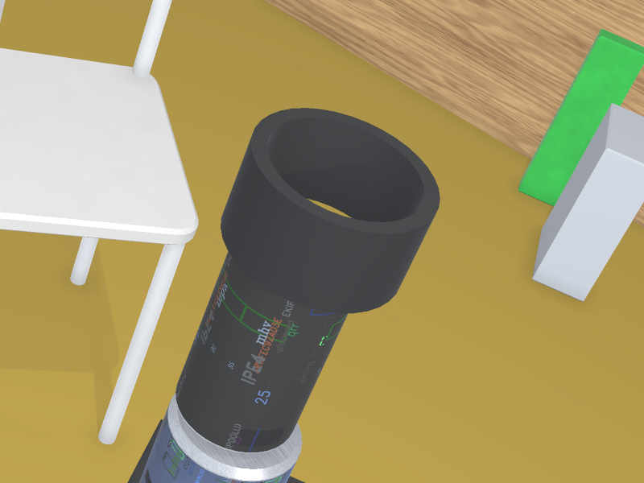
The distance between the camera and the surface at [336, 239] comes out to 0.6 meters.
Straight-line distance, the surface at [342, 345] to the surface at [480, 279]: 0.5 meters.
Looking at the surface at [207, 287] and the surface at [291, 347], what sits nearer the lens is the surface at [291, 347].
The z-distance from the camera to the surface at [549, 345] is 2.8 meters.
